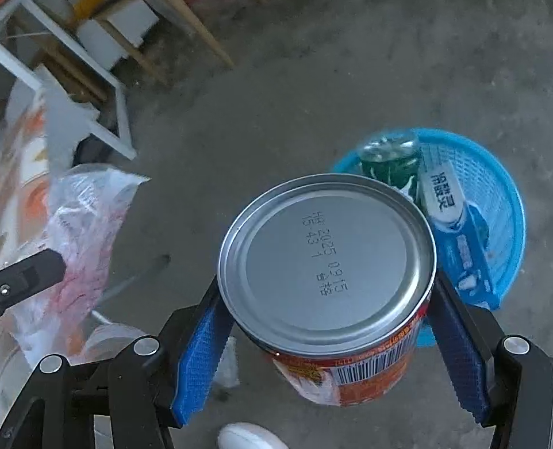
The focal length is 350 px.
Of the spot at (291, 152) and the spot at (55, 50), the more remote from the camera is the spot at (55, 50).
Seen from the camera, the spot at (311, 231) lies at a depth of 3.9 inches.
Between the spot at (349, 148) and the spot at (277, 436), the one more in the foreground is the spot at (277, 436).
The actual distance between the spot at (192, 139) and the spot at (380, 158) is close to 27.5 inches.
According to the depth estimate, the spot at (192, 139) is 36.7 inches from the camera.
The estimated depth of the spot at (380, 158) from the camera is 13.4 inches.
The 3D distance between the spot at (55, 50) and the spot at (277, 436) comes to 65.6 inches.
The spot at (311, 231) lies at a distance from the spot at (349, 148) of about 23.2 inches.
